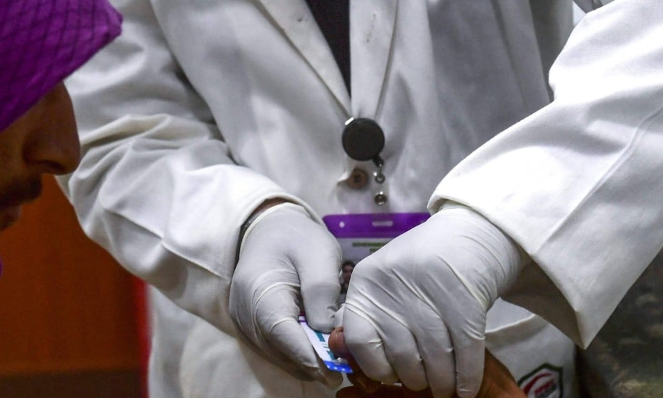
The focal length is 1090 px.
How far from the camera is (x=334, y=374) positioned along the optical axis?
108cm

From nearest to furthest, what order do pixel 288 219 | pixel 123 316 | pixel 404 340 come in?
pixel 404 340
pixel 288 219
pixel 123 316

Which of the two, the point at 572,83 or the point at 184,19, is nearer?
the point at 572,83

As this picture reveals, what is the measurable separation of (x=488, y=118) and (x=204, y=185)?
323 millimetres

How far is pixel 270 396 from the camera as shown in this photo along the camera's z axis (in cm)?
122

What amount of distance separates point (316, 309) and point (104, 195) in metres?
0.33

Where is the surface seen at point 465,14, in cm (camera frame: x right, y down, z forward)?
(14, -20, 119)

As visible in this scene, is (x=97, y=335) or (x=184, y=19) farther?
(x=97, y=335)

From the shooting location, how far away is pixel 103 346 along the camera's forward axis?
2.86m

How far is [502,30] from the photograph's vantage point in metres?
1.19

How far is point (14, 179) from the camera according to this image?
0.86 metres

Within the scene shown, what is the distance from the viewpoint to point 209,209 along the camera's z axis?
3.80 ft

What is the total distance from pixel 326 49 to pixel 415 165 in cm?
16

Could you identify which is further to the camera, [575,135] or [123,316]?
[123,316]

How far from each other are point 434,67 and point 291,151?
18 cm

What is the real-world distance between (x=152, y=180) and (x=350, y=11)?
0.29m

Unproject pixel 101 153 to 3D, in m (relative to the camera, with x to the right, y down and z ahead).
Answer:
(-0.27, -0.05, 1.28)

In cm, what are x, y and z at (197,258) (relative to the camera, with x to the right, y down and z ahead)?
(-14, 6, 115)

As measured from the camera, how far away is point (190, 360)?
1.28 metres

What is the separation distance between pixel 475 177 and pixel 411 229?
108 millimetres

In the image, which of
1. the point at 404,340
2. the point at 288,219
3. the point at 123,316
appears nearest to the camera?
the point at 404,340

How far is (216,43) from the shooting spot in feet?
4.02

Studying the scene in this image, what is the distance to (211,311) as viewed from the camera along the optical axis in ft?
3.83
